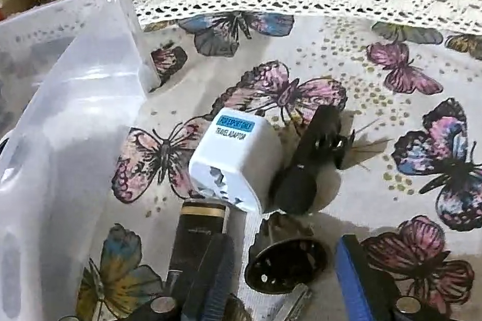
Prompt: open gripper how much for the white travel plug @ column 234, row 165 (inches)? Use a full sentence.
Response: The white travel plug @ column 234, row 165 has a width of 1.4 in.

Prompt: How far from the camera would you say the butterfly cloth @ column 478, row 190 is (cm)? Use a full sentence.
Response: From where the picture was taken, the butterfly cloth @ column 478, row 190 is about 14.5 cm away.

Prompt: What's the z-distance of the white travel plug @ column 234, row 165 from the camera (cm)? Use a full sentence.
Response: The camera is separated from the white travel plug @ column 234, row 165 by 12.4 cm.

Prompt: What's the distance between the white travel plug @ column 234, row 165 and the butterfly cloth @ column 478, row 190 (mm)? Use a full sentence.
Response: A string stretched from the white travel plug @ column 234, row 165 to the butterfly cloth @ column 478, row 190 would measure 123 mm.

